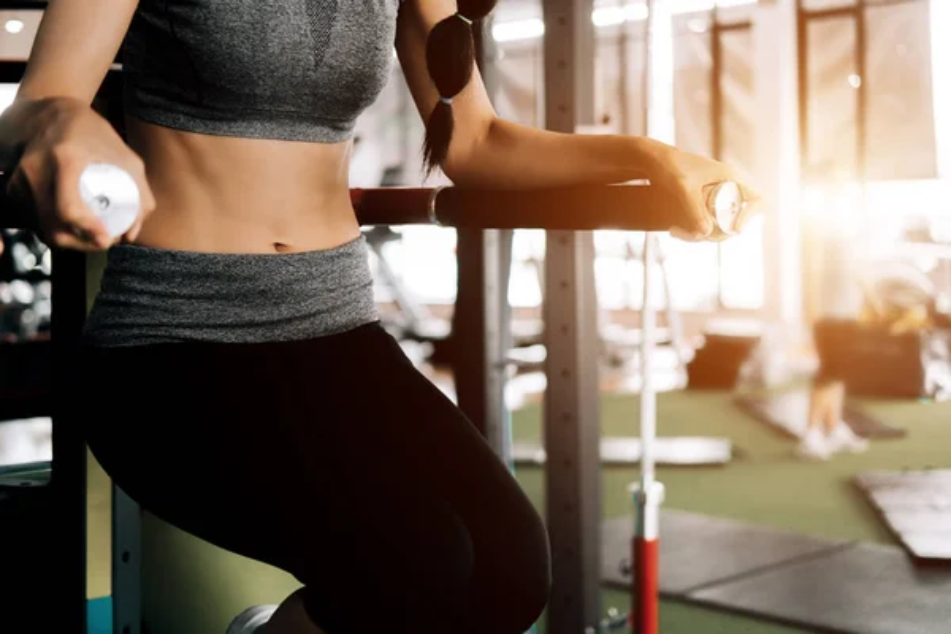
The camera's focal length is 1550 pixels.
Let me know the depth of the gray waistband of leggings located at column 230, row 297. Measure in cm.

179.0

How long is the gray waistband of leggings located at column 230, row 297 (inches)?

12.6

